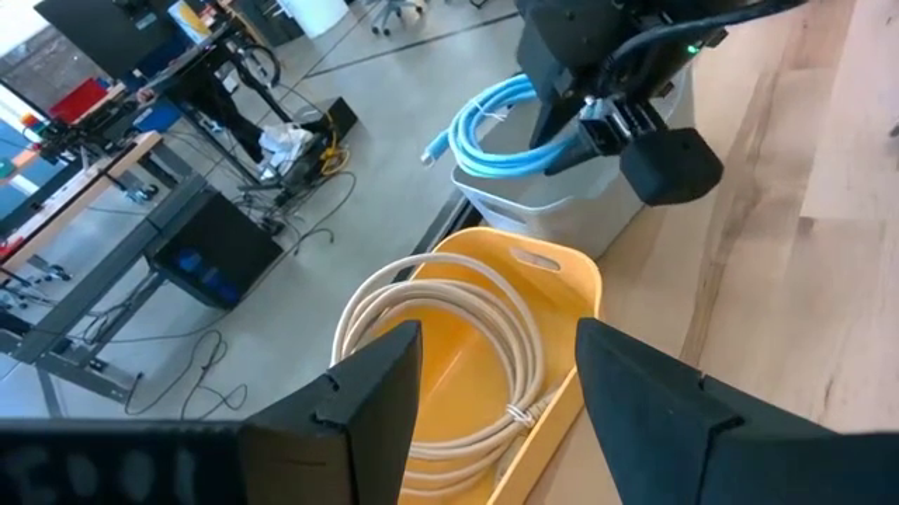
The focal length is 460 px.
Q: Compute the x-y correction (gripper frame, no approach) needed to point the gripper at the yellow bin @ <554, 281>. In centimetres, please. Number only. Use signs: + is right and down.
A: [+6.2, +7.4]
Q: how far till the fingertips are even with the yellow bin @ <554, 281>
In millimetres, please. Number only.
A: 209
